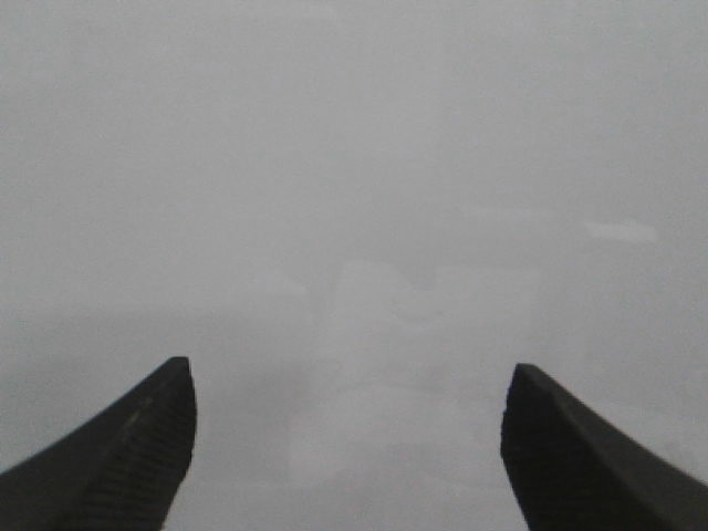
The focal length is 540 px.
What is the Euclidean distance between point <521, 384> and point <641, 454> (cm)? 2.9 cm
distance from camera to point <177, 479> (cm)? 10.1 cm
Can you tell how far point <165, 464> is from the camera (cm)? 9.5 cm
Is point <668, 476> or point <521, 384> the nearer one? point <668, 476>
